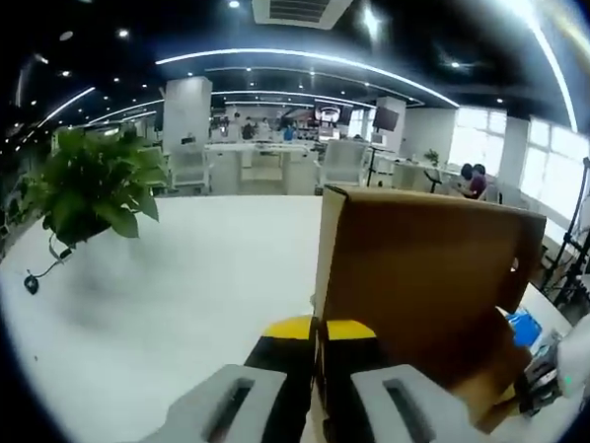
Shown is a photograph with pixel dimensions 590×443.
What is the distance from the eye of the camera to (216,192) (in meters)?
2.818

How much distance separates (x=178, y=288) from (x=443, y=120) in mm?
6229

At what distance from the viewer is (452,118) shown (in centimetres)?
374.6

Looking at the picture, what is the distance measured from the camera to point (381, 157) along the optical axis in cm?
326.7

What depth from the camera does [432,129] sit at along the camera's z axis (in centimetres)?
442.9

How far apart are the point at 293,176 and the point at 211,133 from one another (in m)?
3.240

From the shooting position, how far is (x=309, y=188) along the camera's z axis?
2.871m

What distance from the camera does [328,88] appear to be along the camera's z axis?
5.077 meters

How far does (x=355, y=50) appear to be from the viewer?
2677 millimetres

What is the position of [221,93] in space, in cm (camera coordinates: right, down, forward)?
(-216.6, -360.9, 484.0)

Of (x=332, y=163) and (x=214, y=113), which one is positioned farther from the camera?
(x=214, y=113)

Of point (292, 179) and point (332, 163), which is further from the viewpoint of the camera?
point (292, 179)

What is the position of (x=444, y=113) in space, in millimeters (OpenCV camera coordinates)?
(3905, -2949, 3956)

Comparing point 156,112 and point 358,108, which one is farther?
point 358,108

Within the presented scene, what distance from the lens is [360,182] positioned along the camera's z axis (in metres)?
2.223

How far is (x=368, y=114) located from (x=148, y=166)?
21.141 ft

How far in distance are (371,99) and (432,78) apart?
267.5cm

